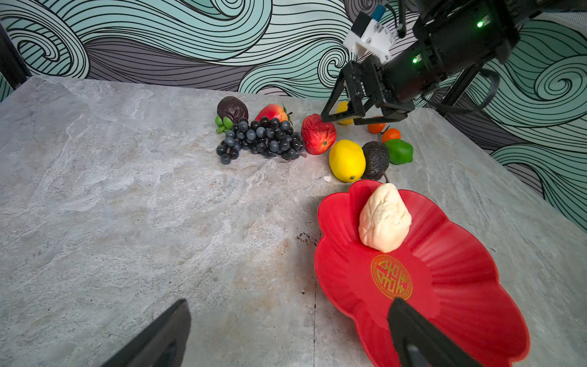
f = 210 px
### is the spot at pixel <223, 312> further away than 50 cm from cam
No.

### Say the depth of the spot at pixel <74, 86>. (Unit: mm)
425 mm.

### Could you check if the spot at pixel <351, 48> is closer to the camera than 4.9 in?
No.

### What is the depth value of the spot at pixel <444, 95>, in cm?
75.8 cm.

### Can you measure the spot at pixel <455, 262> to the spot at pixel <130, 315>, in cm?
41.1 cm.

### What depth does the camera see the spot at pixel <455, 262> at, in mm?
296 mm.

